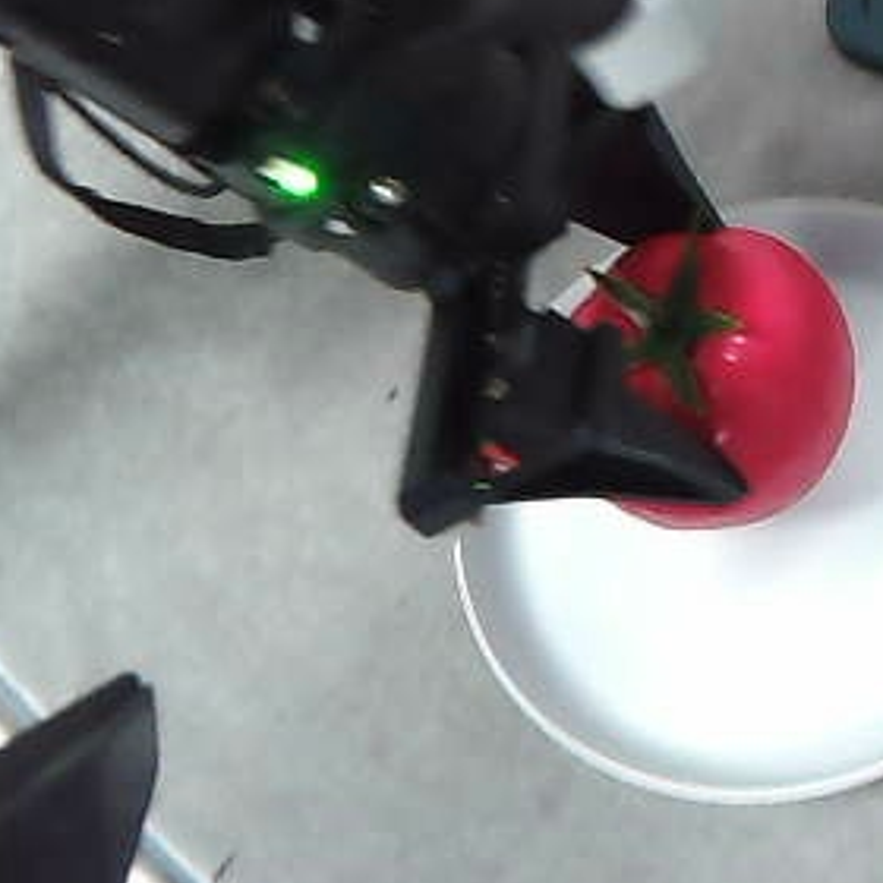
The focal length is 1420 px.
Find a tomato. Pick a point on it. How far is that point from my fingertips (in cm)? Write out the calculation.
Where the fingertips would meet: pixel (607, 716), depth ≈ 12.3 cm
Tomato: pixel (736, 329), depth ≈ 34.6 cm
Ahead = object depth - fingertip depth = 34.6 - 12.3 = 22.3 cm
Right of the fingertips ≈ 3.3 cm
Down from the fingertips ≈ -4.1 cm
Distance = sqrt(ahead^2 + right^2 + down^2) = sqrt(22.3^2 + 3.3^2 + (-4.1)^2) = 22.9 cm
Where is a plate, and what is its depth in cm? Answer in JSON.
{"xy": [777, 660], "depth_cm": 39.1}
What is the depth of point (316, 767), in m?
0.427
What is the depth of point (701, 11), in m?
0.271
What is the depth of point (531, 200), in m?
0.285
